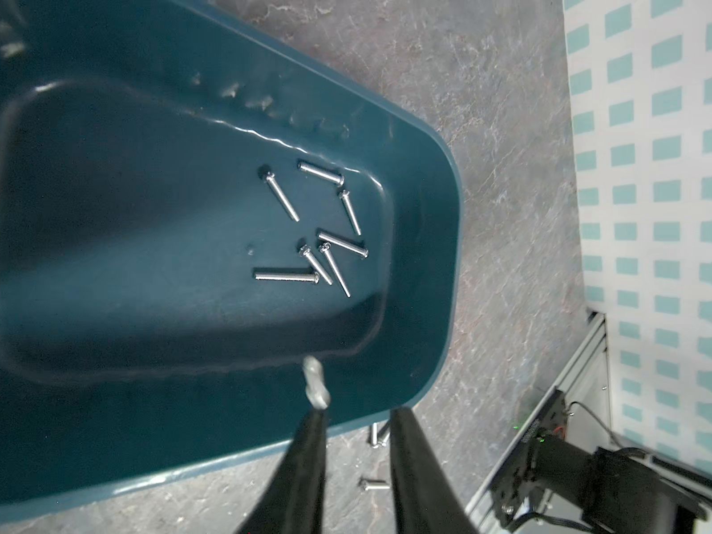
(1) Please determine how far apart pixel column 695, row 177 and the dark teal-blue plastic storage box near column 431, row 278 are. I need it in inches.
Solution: 19.3
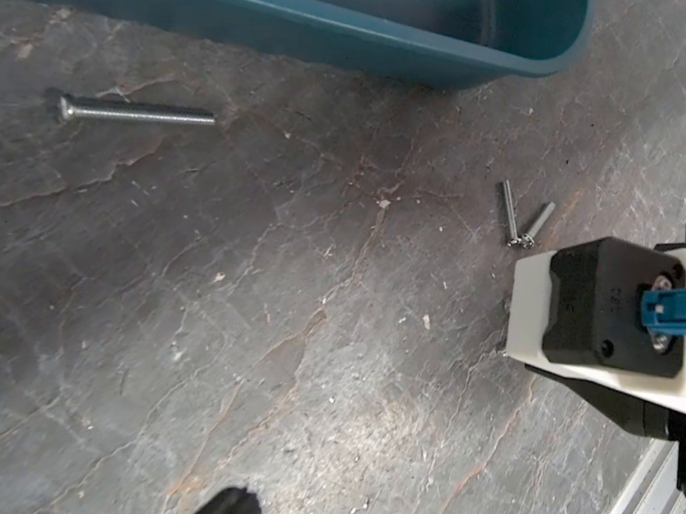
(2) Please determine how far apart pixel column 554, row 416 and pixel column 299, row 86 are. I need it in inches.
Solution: 7.9
